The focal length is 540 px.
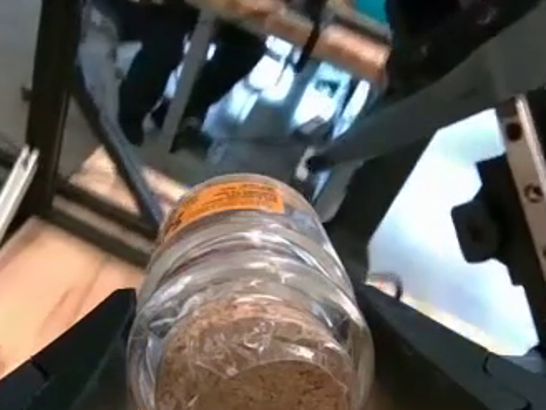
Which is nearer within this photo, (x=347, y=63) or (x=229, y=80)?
(x=347, y=63)

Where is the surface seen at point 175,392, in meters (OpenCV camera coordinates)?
(-0.015, 0.029, 0.082)

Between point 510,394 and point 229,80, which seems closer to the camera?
point 510,394

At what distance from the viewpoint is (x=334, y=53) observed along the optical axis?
1.483m

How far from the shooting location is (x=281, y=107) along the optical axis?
239.1 cm

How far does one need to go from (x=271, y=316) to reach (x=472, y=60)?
0.108 meters

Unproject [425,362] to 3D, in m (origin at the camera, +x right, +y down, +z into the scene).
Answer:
(0.020, 0.021, 0.076)

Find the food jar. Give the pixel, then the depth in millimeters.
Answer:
[251,321], 81 millimeters

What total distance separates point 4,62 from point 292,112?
4.245ft

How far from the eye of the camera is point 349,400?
0.277ft

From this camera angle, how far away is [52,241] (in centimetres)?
66.8

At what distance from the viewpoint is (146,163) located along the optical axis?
1.900 m

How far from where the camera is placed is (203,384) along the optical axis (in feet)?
0.266

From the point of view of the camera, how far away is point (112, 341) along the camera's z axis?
0.255 ft

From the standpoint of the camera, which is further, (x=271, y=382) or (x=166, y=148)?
(x=166, y=148)

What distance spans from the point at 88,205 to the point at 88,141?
110mm

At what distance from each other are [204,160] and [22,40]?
1.194 m

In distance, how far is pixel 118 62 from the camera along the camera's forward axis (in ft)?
7.496
